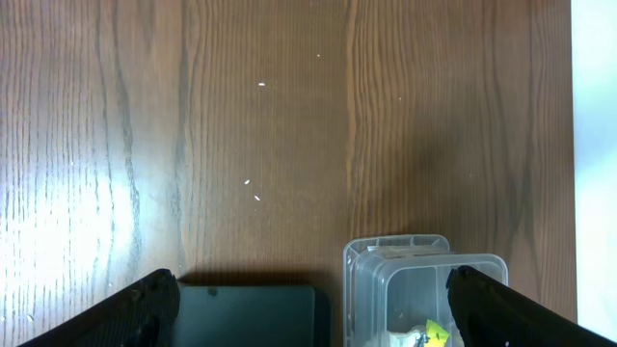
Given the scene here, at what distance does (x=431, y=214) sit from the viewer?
0.412 meters

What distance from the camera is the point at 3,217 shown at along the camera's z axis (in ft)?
1.015

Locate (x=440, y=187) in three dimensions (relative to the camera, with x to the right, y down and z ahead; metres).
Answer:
(0.173, 0.018, 0.416)

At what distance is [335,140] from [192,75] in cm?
18.1

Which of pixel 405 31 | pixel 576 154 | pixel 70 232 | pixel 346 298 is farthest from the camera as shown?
pixel 576 154

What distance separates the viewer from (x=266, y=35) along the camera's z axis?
1.220ft

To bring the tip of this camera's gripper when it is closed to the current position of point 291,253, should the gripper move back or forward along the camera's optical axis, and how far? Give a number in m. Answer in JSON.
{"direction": "forward", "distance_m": 0.275}

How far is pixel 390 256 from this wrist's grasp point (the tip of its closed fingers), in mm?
261

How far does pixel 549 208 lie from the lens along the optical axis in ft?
1.484

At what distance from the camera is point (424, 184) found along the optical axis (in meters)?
0.411

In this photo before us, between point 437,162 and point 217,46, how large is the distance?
0.311m

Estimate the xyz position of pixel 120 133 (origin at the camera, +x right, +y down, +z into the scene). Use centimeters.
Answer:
(-20.4, -4.4, 33.4)

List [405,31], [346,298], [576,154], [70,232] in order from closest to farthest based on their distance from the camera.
[70,232] < [346,298] < [405,31] < [576,154]

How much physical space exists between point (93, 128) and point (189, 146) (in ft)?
0.325

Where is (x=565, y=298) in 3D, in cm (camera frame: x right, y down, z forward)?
(37.4, 18.2, 45.4)

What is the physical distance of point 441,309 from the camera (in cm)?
40.2

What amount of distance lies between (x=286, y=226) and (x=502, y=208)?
305 millimetres

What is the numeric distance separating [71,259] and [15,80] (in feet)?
0.628

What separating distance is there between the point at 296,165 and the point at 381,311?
0.186 meters

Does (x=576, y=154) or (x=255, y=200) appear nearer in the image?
(x=255, y=200)

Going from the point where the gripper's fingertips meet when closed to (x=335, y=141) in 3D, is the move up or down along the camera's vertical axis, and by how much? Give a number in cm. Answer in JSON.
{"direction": "up", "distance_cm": 7.4}

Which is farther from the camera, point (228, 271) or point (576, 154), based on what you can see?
point (576, 154)

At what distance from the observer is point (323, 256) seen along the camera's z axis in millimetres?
378

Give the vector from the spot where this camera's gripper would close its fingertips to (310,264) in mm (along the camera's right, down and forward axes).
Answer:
(2, 74, 280)

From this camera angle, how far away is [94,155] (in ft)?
1.078

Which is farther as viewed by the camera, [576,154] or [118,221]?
[576,154]

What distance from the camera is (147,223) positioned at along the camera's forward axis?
337 millimetres
